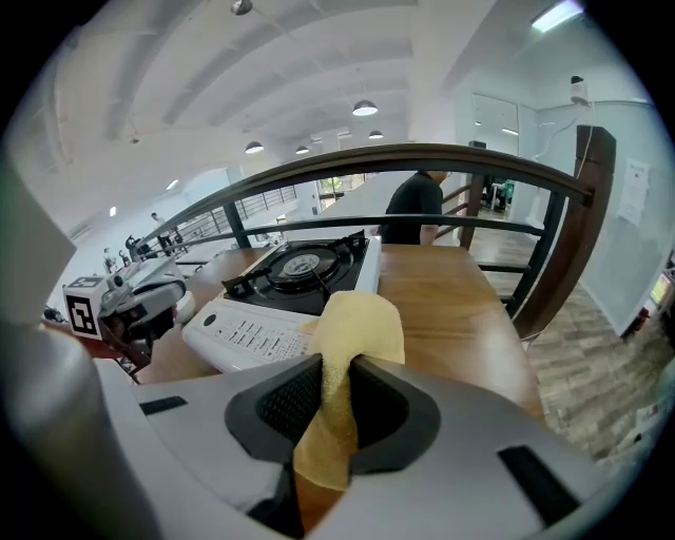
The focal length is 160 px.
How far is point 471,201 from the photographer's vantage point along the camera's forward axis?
4.574 ft

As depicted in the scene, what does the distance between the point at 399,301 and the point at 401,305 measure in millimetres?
12

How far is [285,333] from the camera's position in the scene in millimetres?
160

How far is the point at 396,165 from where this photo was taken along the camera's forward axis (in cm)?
39.6

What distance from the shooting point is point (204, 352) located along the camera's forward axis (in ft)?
0.497

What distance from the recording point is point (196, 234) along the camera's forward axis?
13.821ft

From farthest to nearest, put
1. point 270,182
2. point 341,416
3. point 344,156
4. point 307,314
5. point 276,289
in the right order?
point 270,182, point 344,156, point 276,289, point 307,314, point 341,416

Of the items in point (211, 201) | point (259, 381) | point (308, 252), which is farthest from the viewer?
point (211, 201)

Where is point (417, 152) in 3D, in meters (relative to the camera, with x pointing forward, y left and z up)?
(0.352, -0.227, 0.345)

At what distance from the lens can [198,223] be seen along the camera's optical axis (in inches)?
166.02

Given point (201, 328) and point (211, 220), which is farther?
point (211, 220)

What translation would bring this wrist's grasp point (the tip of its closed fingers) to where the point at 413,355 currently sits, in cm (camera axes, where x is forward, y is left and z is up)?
(8.9, -11.6, -6.1)

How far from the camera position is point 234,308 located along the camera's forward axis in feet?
0.675

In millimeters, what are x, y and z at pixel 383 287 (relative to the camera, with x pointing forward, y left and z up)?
(324, -98, -27)

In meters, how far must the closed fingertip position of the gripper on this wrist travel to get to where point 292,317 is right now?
0.085

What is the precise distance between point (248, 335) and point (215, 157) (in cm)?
634.9

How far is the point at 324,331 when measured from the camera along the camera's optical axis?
105 mm

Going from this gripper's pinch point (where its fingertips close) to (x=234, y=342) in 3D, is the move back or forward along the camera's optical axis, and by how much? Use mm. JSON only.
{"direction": "forward", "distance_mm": 51}

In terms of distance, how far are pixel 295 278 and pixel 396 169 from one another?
0.434m

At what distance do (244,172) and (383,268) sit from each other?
6.690m

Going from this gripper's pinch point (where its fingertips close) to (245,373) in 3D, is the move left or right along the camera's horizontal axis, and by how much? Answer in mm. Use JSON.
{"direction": "left", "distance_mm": 39}

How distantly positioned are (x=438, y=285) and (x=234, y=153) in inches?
260.75

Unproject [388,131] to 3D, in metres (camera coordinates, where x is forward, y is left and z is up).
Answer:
(4.686, -1.997, 5.520)

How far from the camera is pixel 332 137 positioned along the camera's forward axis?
492.2cm

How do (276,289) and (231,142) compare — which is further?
(231,142)

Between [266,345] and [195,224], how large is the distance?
21.027 ft

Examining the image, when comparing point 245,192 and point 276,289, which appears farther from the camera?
point 245,192
